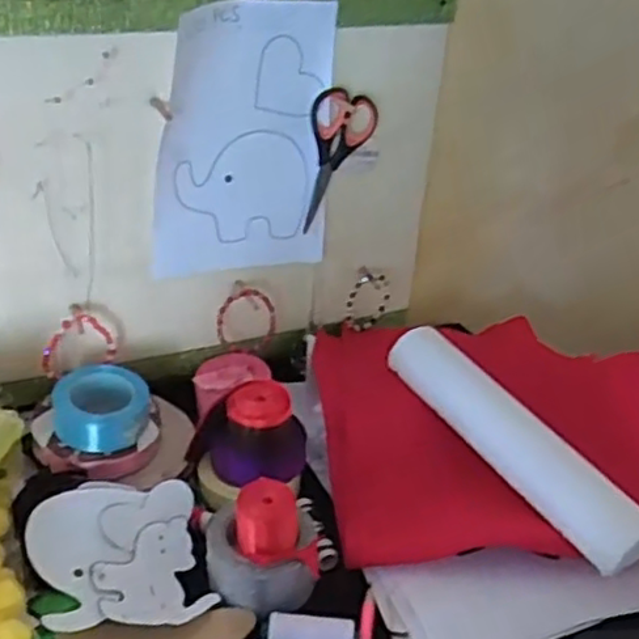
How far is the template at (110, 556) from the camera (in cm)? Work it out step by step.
Edge pixels: (25, 524), (220, 599)
Real size ≈ 13.7 cm
Apparent size = √((220 - 25)² + (599 - 524)²) = 209 px
Focal length ≈ 800 px
Distance = focal length × real size / apparent size = 800 × 13.7 / 209 = 52.4 cm
